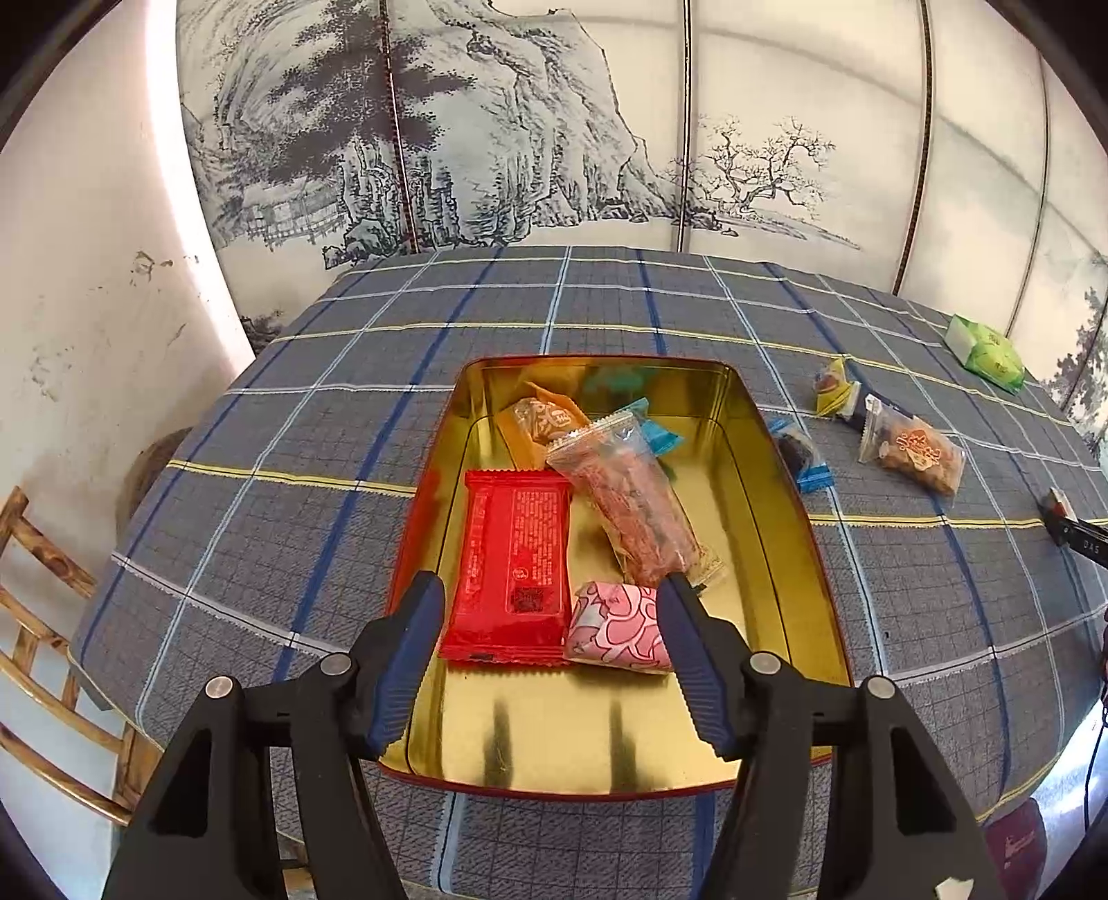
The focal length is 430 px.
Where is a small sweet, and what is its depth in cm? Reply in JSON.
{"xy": [617, 627], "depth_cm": 15.8}
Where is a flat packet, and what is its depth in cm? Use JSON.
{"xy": [513, 561], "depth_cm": 20.1}
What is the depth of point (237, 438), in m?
0.302
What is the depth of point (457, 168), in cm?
58.6
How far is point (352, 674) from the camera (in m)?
0.071
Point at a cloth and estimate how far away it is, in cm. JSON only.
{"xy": [278, 485], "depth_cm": 26.0}
